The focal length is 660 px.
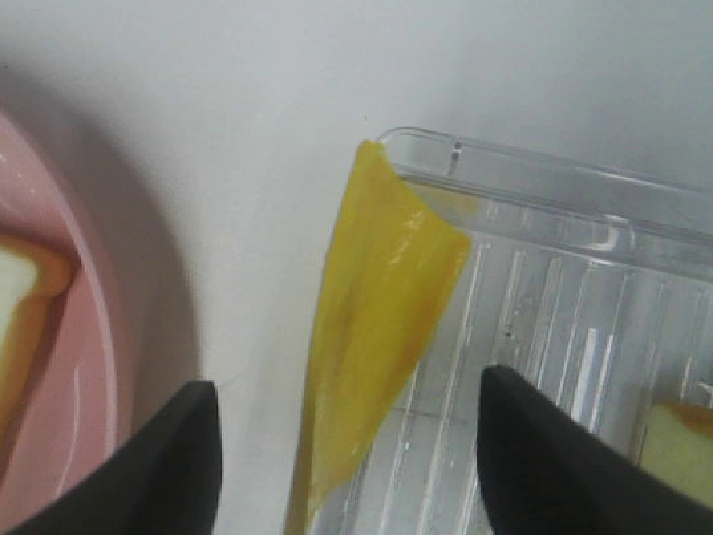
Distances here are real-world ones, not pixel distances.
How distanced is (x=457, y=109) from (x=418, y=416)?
0.094 m

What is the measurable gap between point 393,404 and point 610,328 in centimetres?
6.8

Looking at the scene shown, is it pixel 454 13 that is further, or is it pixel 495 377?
pixel 454 13

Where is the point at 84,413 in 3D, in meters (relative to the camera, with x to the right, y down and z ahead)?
(-0.079, 0.043, 0.194)

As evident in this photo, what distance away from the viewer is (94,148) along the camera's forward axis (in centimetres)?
20.4

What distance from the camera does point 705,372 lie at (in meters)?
0.201

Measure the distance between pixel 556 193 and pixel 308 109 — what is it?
8.2cm

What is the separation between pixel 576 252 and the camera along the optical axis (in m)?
0.201

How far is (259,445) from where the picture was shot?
205mm

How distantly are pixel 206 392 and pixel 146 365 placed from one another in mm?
102

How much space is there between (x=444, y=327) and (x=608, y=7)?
0.351ft

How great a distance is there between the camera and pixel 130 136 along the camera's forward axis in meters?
0.203

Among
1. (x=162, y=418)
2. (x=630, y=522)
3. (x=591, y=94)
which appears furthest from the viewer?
(x=591, y=94)

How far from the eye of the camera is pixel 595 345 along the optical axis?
202 millimetres

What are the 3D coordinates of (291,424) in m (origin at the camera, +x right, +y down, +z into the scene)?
(-0.020, 0.048, 0.205)

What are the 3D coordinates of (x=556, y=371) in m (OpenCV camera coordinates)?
(0.060, 0.031, 0.202)

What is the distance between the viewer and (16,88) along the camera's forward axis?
20.4 centimetres

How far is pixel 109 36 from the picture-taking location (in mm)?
202

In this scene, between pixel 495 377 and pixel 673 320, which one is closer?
pixel 495 377

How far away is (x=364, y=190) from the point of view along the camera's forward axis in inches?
5.14

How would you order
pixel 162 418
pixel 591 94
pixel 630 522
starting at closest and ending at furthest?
pixel 630 522 → pixel 162 418 → pixel 591 94

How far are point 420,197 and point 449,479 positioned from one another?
8.9 centimetres
